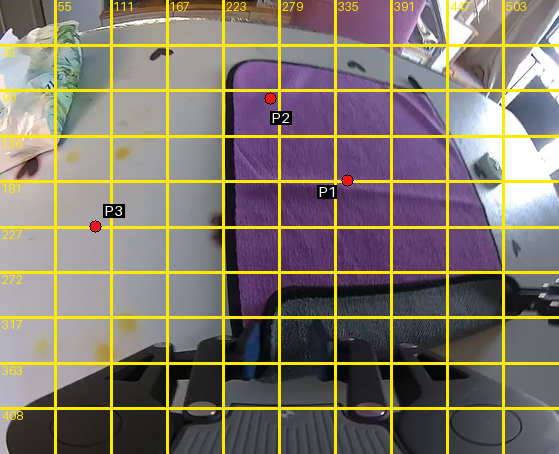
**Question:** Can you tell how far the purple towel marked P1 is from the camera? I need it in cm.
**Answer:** About 23.9 cm.

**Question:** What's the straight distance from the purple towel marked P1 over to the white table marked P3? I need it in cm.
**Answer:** About 20.5 cm.

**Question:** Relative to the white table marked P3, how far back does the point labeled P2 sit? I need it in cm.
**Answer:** About 8.8 cm.

